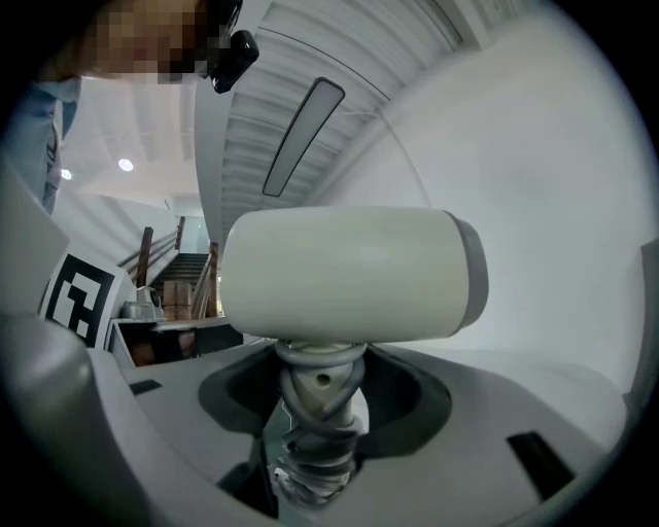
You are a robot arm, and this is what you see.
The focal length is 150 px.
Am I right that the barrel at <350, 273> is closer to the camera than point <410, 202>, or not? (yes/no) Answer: yes
